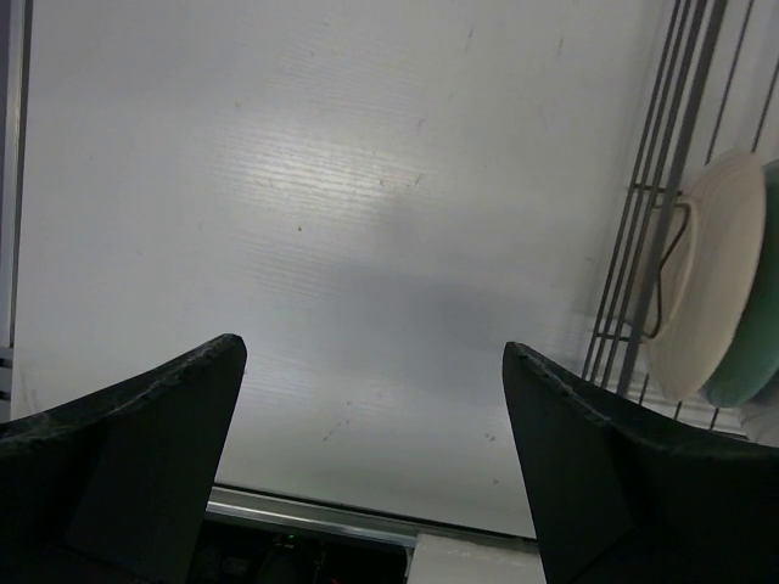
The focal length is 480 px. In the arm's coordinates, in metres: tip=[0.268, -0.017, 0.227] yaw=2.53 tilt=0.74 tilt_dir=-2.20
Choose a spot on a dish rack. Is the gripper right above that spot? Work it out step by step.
Dish rack: at (712, 104)
Spot straight below the gripper: (379, 278)
Gap right in the image ~ 0.239 m
Gap up in the image ~ 0.128 m
Image right, in the arm's axes = (cos(yaw), sin(yaw)) = (cos(2.53), sin(2.53)) = (-0.819, 0.574)
Image up, in the arm's axes = (-sin(yaw), cos(yaw)) = (-0.574, -0.819)
Move = gap right * image right + gap up * image up = 0.239 * (-0.819, 0.574) + 0.128 * (-0.574, -0.819) = (-0.269, 0.032) m
Target = tip + move = (0.268, -0.017) + (-0.269, 0.032) = (-0.001, 0.015) m
Length of the move = sqrt((-0.269)**2 + 0.032**2) = 0.271 m
Lined up (within 0.02 m)? 0.271 >= 0.02, so no
